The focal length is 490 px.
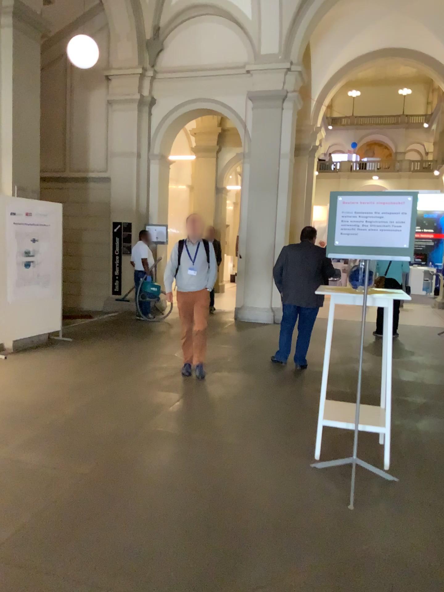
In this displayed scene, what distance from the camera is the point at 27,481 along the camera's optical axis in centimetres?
293

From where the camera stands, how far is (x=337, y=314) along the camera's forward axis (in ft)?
10.6

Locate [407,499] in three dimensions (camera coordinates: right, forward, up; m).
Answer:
(1.09, 2.90, -1.21)

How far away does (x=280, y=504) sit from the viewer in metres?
2.79

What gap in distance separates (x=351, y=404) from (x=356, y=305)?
0.96m

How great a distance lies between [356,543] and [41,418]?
8.48ft

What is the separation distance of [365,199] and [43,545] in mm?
2512

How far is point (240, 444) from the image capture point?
3.60 m

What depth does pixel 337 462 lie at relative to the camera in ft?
10.9

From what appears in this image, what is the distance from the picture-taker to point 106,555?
2.28 metres

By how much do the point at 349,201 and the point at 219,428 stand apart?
203cm

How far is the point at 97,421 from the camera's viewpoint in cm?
392

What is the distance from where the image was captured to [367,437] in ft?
12.3

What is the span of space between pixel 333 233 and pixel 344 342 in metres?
0.83

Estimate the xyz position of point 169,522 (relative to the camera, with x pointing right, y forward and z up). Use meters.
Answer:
(-0.28, 2.55, -1.19)

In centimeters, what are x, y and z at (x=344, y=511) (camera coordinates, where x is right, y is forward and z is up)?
(68, 275, -122)

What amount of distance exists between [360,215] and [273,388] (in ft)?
8.18

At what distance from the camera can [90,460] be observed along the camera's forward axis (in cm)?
322
